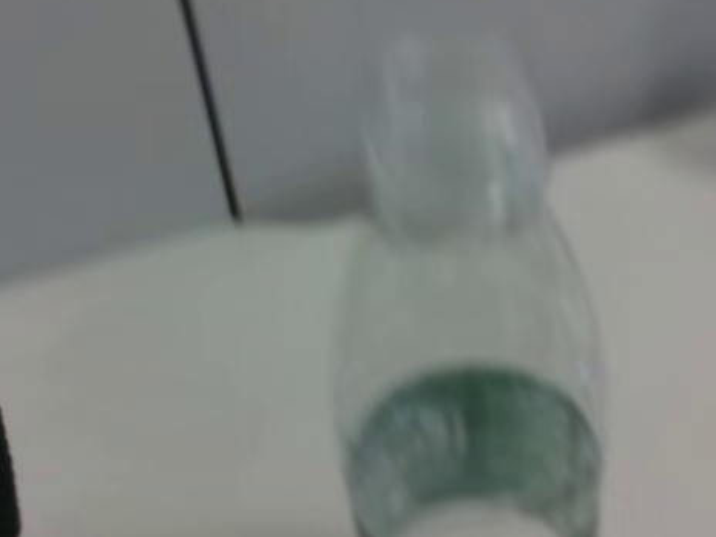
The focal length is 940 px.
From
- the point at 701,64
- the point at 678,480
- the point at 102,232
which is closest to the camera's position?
the point at 678,480

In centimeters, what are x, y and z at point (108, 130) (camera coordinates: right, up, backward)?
(-11.0, 6.1, -41.2)

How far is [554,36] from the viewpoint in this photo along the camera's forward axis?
474mm

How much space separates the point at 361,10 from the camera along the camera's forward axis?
1.383 feet

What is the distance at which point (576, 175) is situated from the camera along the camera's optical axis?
1.467ft

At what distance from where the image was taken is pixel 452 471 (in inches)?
7.30

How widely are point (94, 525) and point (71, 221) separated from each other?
18.2cm

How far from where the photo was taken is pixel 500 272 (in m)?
0.376

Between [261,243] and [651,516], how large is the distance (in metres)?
0.204

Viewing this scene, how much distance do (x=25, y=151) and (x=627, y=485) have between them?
0.279 m

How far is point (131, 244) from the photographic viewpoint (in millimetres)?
423

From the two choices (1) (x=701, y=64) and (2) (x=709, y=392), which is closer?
(2) (x=709, y=392)

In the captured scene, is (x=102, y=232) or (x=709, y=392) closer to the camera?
(x=709, y=392)

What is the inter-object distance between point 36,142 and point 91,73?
0.040 meters

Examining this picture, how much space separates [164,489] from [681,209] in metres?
0.248

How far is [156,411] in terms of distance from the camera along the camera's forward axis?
31.7cm

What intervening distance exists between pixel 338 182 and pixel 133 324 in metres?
0.146

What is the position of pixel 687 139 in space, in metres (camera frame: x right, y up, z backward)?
(0.161, 0.063, -0.464)

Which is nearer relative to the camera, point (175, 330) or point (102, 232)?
point (175, 330)

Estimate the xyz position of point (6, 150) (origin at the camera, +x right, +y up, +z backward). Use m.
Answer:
(-0.151, 0.051, -0.402)

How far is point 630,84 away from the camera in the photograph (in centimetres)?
51.3

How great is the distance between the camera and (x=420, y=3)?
43.1 centimetres

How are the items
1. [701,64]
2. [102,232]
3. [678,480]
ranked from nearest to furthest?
[678,480], [102,232], [701,64]
